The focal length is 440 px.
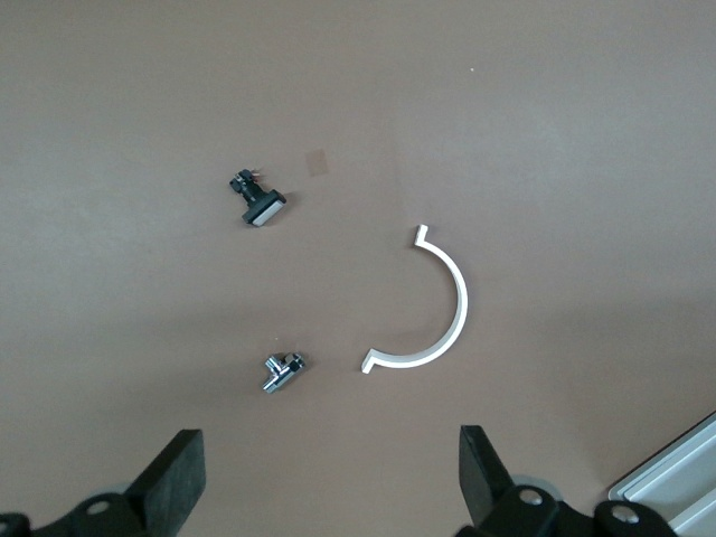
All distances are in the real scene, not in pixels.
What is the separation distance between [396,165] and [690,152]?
0.355 m

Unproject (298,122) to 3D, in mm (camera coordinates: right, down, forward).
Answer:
(-76, -181, 519)

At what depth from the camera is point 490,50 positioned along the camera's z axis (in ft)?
1.665

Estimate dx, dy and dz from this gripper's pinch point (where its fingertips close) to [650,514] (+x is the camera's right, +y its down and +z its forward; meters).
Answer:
(0.075, -0.009, -0.069)

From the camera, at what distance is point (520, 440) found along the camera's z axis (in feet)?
1.836

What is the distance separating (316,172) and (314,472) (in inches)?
15.21

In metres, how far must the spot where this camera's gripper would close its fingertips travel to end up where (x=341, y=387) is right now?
0.399

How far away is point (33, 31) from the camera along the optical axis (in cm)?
51.0

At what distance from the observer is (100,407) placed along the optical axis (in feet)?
1.839

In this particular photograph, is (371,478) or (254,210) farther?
(371,478)

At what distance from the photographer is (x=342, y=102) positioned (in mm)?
516

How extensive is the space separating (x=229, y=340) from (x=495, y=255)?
0.349m

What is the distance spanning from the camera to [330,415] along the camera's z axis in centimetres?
55.9

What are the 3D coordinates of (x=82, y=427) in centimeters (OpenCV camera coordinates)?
(-36.6, 20.3, 56.4)

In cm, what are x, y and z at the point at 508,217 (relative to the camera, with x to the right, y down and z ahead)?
(18.0, -6.8, 52.9)

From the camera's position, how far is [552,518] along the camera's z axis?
0.097 meters

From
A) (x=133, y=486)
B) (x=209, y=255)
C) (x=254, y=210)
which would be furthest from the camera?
(x=209, y=255)

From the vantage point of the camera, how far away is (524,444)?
0.560 metres

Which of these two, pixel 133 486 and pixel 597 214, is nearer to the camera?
pixel 133 486

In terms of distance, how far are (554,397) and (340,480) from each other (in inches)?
11.72

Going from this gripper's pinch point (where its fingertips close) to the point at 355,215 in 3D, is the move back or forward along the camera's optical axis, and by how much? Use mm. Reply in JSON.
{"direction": "forward", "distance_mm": 366}

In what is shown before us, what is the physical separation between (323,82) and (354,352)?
13.06 inches

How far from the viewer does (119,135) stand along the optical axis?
0.522 metres

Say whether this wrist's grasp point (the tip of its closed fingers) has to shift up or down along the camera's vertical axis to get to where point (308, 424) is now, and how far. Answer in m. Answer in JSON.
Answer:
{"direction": "down", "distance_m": 0.134}

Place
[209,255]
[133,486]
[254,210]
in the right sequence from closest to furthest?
[133,486], [254,210], [209,255]

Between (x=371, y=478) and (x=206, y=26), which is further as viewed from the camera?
(x=371, y=478)

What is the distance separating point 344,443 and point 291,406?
84 mm
